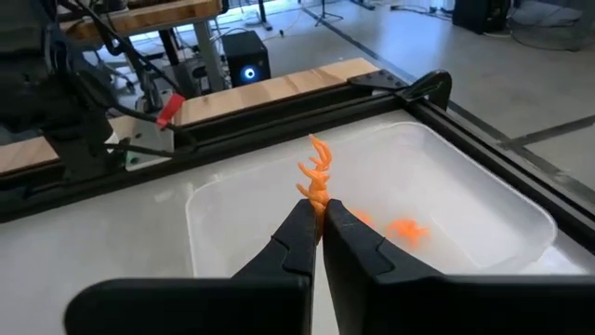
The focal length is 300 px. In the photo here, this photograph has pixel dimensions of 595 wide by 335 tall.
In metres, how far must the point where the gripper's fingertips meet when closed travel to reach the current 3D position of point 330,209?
0.015

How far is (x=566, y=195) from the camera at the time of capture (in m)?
0.228

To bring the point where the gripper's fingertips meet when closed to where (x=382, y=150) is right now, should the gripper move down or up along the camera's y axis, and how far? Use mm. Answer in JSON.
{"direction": "up", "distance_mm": 32}

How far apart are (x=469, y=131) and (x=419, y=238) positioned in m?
0.145

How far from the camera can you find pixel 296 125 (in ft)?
1.176

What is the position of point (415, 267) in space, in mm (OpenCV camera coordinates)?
(25, 21, 62)

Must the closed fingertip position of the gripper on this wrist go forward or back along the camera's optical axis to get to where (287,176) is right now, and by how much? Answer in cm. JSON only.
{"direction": "forward", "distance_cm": 13.8}

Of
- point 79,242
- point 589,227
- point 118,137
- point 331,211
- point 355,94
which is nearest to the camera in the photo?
point 331,211

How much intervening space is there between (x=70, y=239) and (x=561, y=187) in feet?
1.396

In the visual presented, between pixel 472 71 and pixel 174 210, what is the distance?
252.0cm

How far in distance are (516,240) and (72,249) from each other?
36.4 cm

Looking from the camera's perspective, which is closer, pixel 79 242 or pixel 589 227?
pixel 589 227

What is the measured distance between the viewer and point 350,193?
0.275 meters

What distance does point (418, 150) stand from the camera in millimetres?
247

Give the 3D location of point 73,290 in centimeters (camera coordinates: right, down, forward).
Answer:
(-17.4, 9.8, 23.5)

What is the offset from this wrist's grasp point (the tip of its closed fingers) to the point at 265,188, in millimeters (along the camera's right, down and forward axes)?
(-35, 0, 134)

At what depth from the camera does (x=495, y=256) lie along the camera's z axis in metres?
0.211

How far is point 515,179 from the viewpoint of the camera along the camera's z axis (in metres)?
0.252

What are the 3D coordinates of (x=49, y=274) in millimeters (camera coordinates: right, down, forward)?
(-206, 92, 250)

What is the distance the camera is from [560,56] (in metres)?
2.232

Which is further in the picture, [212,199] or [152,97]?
[152,97]

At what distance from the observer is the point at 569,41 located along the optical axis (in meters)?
2.292

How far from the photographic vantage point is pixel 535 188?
239 millimetres

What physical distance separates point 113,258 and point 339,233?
0.818 ft

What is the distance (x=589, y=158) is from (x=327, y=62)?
1.828 metres

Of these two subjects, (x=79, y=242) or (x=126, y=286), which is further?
(x=79, y=242)

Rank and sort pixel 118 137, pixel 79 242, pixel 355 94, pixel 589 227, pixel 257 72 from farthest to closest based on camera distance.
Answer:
pixel 257 72, pixel 355 94, pixel 118 137, pixel 79 242, pixel 589 227
